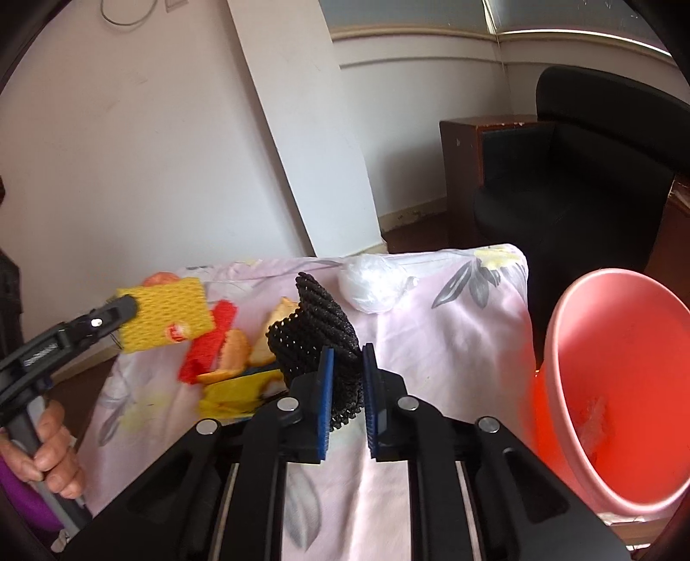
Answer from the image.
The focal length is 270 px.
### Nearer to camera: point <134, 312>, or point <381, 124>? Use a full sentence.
Depth-wise, of point <134, 312> and point <381, 124>, the nearer is point <134, 312>.

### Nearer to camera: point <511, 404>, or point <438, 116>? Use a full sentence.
Depth-wise, of point <511, 404> and point <438, 116>, the nearer is point <511, 404>.

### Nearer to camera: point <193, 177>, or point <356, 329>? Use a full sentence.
Depth-wise, of point <193, 177> and point <356, 329>, the nearer is point <356, 329>.

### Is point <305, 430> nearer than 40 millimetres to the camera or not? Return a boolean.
False

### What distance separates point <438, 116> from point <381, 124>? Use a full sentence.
Measured point to point, point <438, 116> and point <381, 124> are 302 millimetres apart.

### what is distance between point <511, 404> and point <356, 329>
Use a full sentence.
Going straight from point <511, 404> to point <356, 329> covers 151 millimetres.

